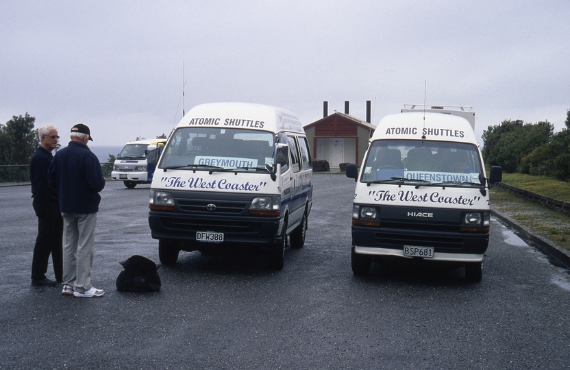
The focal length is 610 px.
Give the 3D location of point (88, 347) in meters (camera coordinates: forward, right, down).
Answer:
(5.18, -1.67, 1.39)

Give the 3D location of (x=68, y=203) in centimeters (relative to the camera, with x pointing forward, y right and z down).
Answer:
(687, -244, 21)

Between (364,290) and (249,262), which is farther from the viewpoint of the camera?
(249,262)

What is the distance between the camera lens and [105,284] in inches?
303

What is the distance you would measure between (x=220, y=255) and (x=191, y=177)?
2104 millimetres

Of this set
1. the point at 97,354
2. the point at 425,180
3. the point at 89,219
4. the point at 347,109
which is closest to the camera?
the point at 97,354

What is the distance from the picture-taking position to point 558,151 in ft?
86.8

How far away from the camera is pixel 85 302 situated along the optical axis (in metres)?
6.75

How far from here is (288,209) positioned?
934 cm

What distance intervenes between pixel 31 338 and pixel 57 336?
0.22 m

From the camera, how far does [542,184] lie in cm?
2562

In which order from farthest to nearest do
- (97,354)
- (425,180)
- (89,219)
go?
(425,180), (89,219), (97,354)

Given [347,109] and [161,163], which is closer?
[161,163]

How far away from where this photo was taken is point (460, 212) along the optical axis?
7.93m

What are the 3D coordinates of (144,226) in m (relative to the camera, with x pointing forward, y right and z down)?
(13.83, -3.18, 0.94)

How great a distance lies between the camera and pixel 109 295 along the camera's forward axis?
7.12 metres

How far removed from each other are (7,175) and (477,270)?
29015 mm

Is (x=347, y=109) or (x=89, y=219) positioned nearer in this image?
(x=89, y=219)

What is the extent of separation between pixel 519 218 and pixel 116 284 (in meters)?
12.1

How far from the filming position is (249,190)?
8.38 meters

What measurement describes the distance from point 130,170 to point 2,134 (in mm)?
24656

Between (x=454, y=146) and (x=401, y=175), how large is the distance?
102 centimetres

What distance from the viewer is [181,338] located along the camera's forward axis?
5.52 metres
